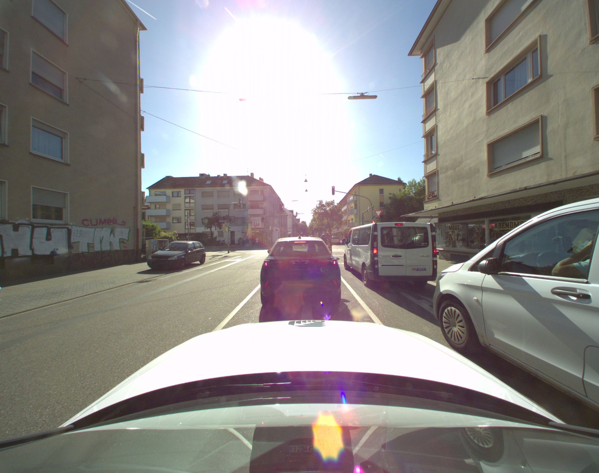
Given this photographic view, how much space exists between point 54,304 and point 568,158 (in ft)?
50.0

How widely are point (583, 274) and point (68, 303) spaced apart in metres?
9.20

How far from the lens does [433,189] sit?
1480 centimetres

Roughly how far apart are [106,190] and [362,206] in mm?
41716

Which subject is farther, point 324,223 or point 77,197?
point 324,223

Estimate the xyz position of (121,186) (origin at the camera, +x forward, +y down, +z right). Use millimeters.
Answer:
(13308, -2851, -10821)

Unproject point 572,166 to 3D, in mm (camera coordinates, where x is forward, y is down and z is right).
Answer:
(6882, -2085, 8258)

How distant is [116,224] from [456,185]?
1922 centimetres

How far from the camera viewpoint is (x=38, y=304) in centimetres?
566

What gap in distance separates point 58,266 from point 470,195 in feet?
64.0

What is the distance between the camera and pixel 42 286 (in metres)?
7.51

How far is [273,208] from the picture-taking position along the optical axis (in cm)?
5213

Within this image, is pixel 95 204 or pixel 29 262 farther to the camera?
pixel 95 204

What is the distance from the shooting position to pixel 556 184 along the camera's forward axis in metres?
6.58

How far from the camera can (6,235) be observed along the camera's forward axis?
8.22 m

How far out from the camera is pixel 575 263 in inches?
69.0

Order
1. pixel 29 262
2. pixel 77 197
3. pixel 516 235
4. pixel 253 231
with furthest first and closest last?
1. pixel 253 231
2. pixel 77 197
3. pixel 29 262
4. pixel 516 235

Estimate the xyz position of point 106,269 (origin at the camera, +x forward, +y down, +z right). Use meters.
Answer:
(11.25, 1.70, -9.90)

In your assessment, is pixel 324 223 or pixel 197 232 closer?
pixel 197 232

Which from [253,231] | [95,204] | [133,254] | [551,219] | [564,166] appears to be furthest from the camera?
[253,231]

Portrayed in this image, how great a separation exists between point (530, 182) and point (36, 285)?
17.7 m

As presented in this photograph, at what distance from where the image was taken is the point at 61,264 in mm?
10022

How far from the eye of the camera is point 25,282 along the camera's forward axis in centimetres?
796
